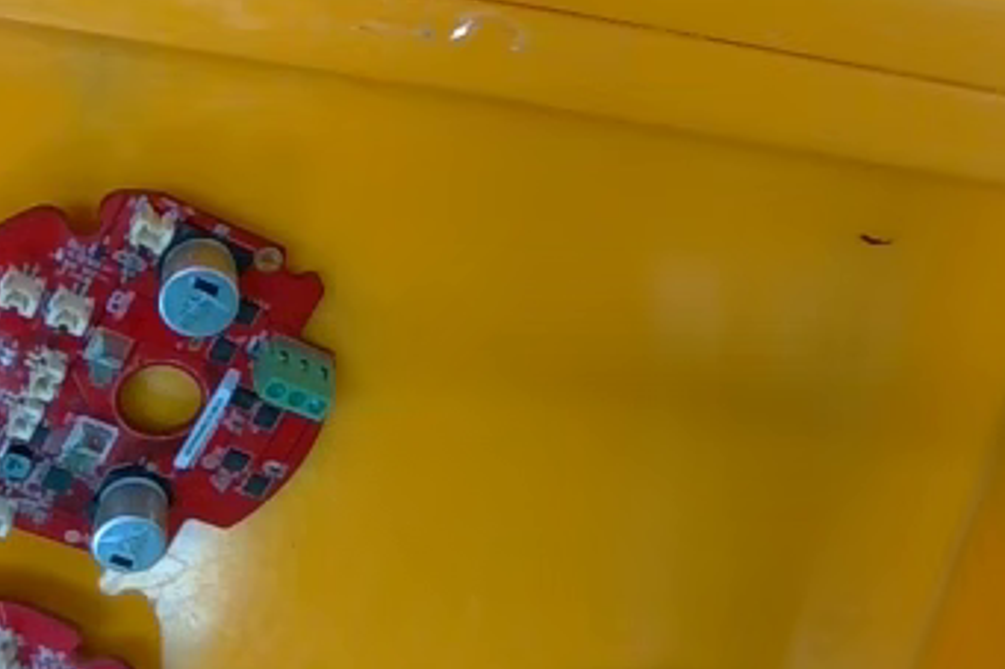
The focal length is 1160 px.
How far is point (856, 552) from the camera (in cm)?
29.4
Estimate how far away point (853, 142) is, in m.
0.189
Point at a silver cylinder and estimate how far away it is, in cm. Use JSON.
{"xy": [131, 523], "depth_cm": 25.3}
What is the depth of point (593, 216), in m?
0.259
